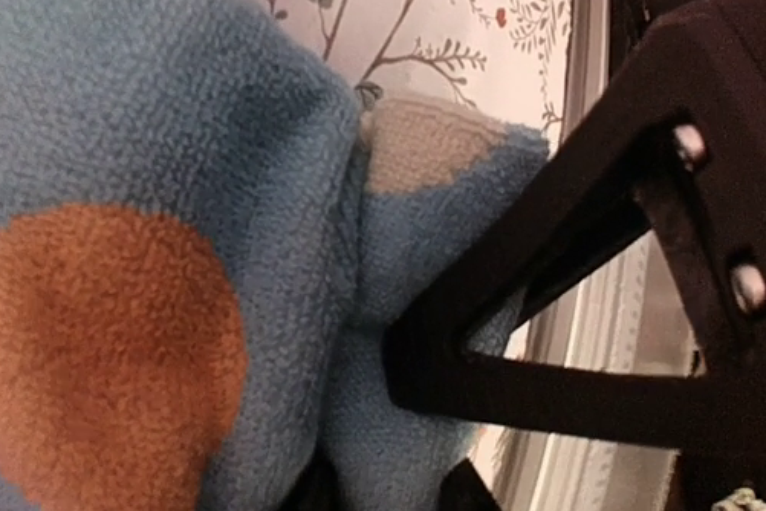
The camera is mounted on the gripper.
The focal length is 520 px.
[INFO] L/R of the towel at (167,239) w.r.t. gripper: Left
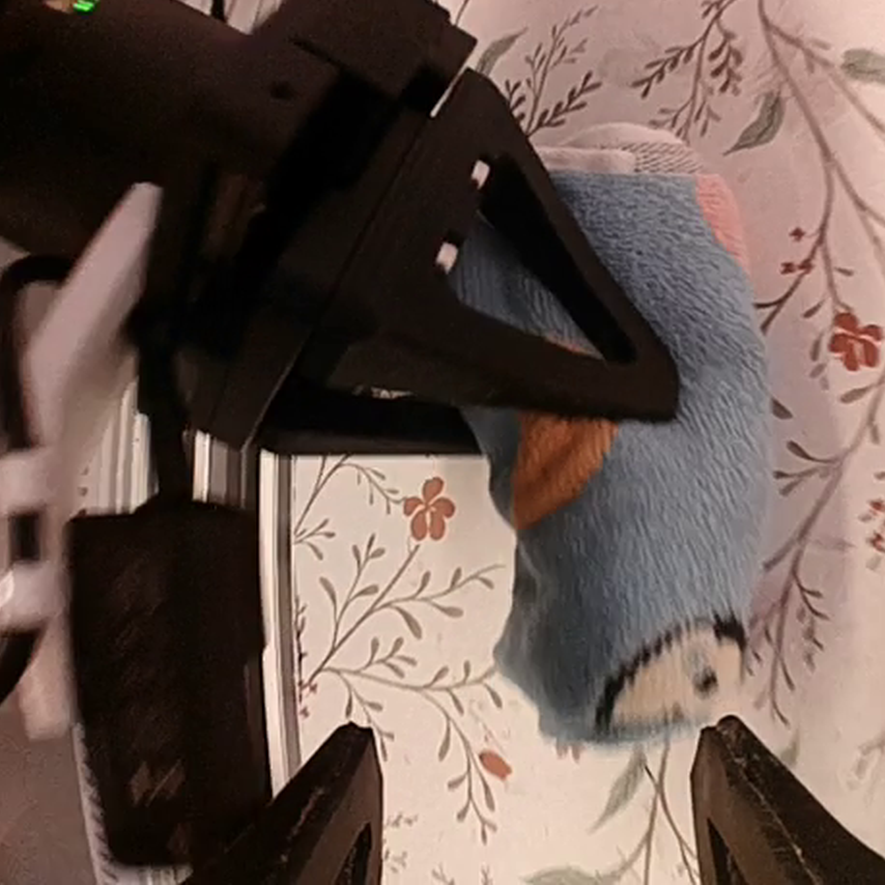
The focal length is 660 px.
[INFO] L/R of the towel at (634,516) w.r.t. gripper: Right
